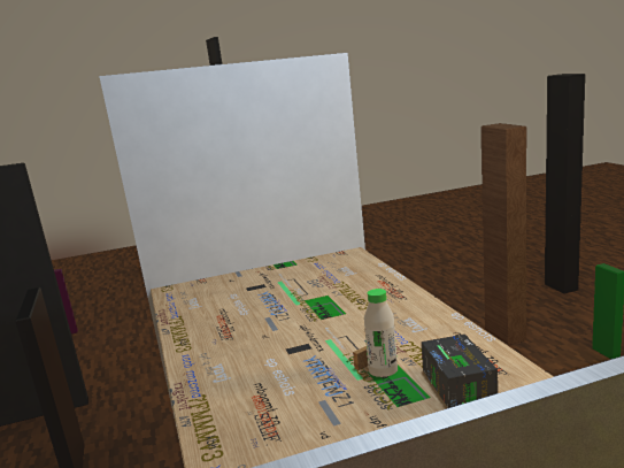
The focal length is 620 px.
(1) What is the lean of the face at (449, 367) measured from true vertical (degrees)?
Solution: 89
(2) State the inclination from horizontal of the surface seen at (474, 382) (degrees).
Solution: 90
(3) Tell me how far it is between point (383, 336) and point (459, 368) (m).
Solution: 0.140
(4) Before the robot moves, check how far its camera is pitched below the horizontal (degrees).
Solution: 15
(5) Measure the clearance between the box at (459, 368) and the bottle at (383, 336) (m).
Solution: 0.042
